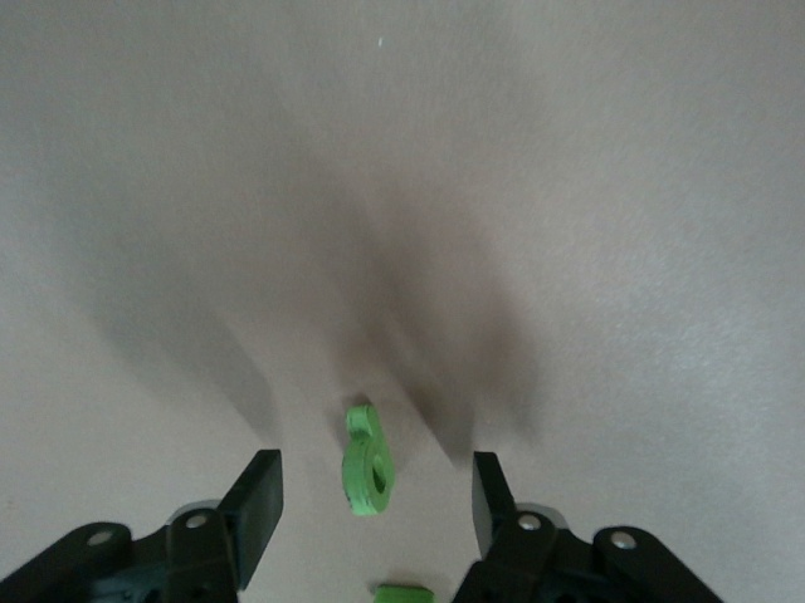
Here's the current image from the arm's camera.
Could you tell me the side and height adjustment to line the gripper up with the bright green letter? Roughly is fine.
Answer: 1 mm to the left, 14 mm up
